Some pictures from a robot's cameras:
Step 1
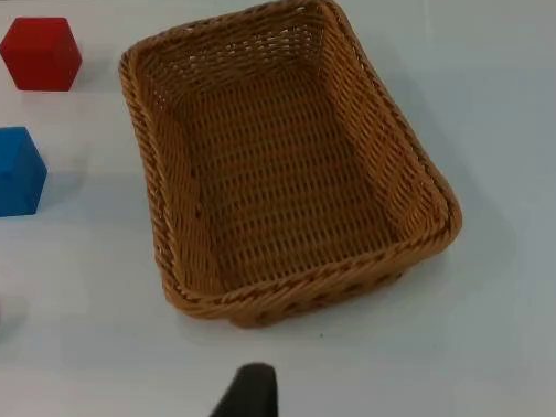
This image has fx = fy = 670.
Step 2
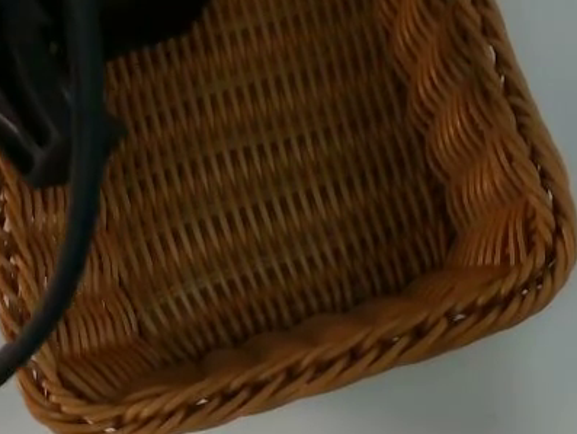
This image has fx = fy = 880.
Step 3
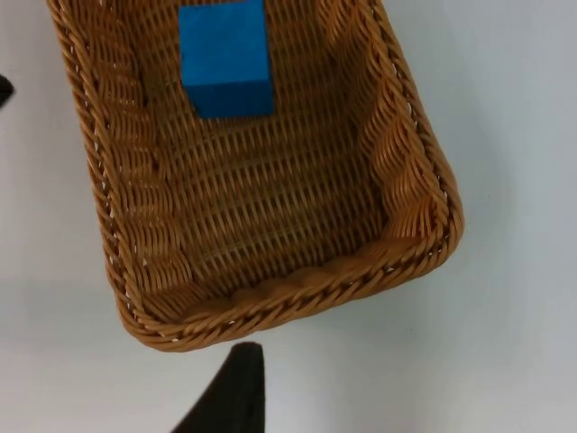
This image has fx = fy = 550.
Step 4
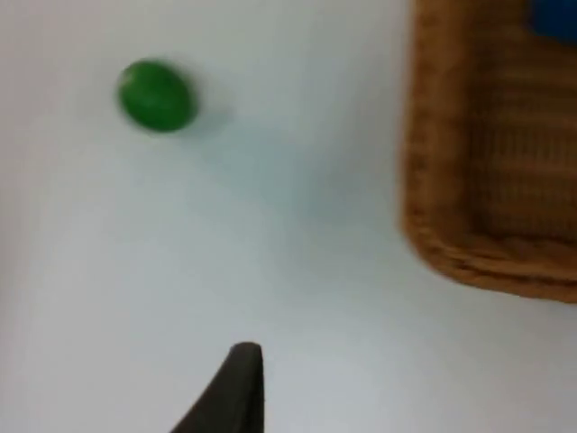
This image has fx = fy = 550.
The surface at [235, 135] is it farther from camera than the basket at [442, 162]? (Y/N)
Y

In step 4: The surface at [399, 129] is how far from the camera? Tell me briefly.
32.7 centimetres.

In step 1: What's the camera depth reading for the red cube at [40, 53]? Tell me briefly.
The camera is 60.6 centimetres from the red cube at [40, 53].

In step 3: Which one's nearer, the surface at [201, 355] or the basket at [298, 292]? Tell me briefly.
The basket at [298, 292], I think.

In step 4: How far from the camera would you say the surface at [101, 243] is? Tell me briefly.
Roughly 34.3 centimetres from the viewpoint.

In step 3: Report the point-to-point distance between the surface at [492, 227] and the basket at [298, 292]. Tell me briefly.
Somewhere around 14.7 centimetres.

